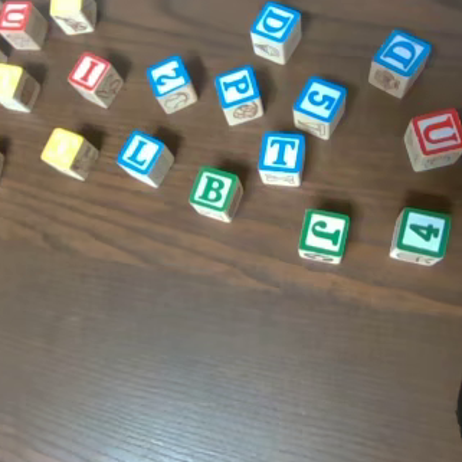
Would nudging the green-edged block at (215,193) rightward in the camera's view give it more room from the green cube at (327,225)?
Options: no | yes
no
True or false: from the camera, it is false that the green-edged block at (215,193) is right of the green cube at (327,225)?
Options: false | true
true
